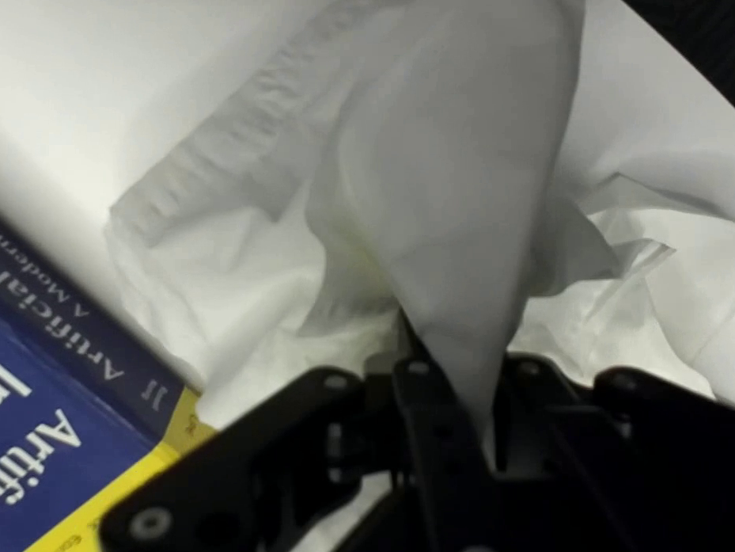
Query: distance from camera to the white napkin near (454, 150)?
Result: 14.6 cm
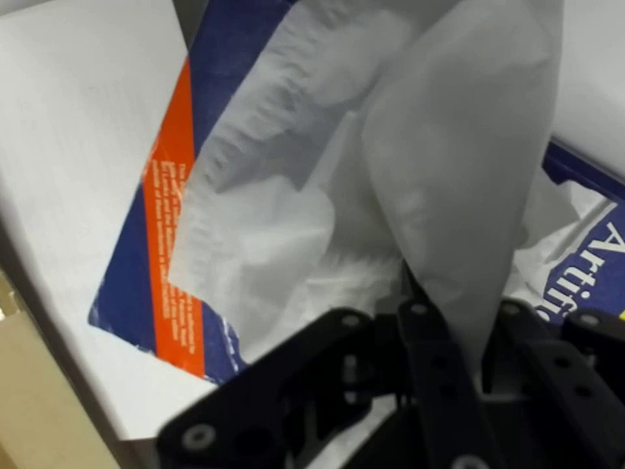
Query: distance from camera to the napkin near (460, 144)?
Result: 14.0 cm
